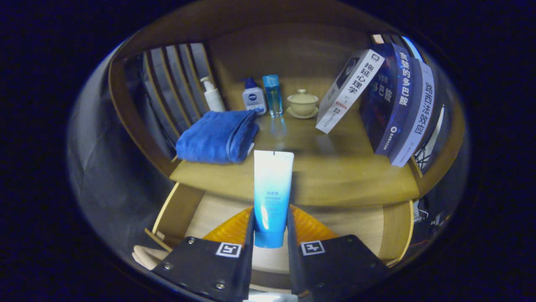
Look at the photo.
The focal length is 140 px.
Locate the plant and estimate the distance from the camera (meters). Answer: not in view
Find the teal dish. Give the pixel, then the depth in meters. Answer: not in view
The white-and-blue plastic squeeze tube: how wide? Answer in meters. Number only. Answer: 0.033
